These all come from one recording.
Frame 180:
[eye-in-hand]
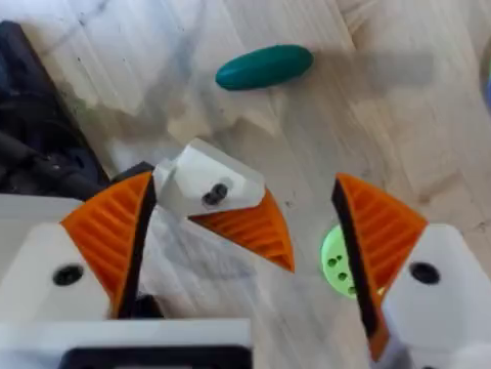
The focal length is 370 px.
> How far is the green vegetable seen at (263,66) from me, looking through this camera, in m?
The camera is 0.326 metres from the green vegetable seen at (263,66).
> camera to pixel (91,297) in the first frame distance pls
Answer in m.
Approximately 0.107 metres.
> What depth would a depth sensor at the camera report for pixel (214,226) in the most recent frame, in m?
Estimated at 0.226 metres.
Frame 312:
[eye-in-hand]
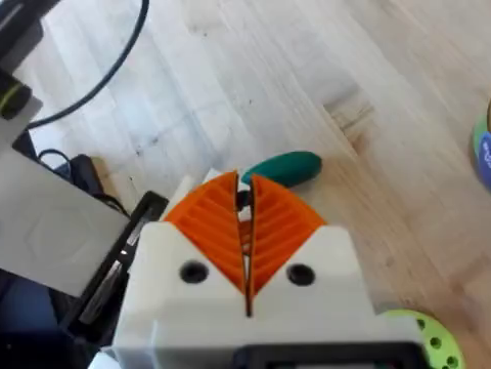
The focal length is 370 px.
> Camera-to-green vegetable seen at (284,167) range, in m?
Maybe 0.394 metres.
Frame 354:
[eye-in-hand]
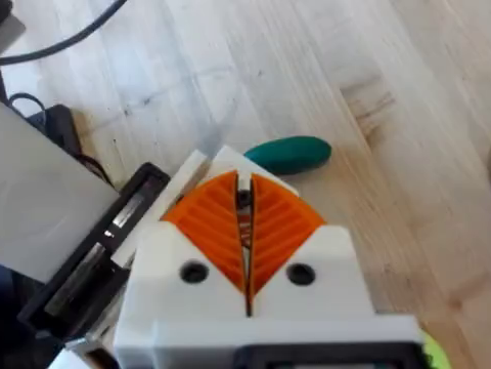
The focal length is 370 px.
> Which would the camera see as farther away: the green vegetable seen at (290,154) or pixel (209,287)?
The green vegetable seen at (290,154) is further.
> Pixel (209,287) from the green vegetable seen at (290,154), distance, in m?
Roughly 0.256 metres.
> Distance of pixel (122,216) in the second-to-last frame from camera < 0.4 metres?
yes
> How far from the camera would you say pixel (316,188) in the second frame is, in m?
It's 0.410 metres away.
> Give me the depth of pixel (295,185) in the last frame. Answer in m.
I'd say 0.376 metres.
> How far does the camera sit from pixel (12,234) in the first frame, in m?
The depth is 0.171 metres.
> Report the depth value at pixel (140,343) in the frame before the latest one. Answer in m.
It's 0.096 metres away.
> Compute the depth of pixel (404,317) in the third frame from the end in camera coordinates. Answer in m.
It's 0.103 metres away.
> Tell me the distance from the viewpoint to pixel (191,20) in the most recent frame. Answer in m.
The depth is 0.429 metres.
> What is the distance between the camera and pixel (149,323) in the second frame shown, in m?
It's 0.100 metres away.
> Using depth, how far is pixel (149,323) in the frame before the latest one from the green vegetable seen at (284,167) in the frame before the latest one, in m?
Straight line: 0.306 metres.
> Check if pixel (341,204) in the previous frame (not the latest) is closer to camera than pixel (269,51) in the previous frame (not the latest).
yes
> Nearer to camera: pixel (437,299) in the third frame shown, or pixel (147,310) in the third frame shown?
Pixel (147,310) in the third frame shown is in front.
